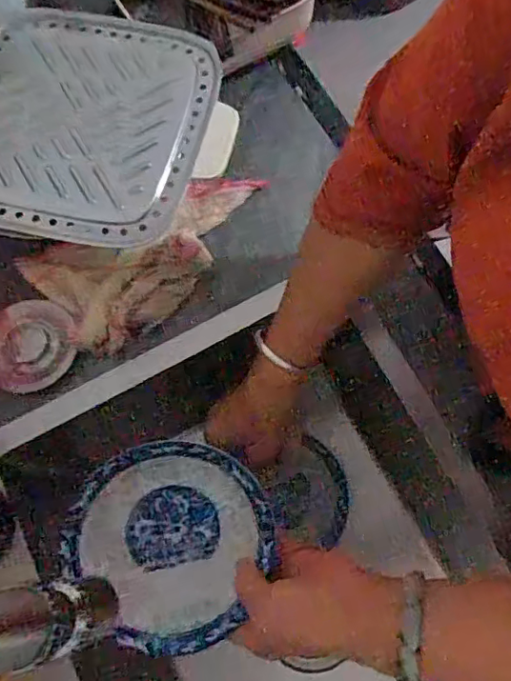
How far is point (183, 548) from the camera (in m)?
0.397
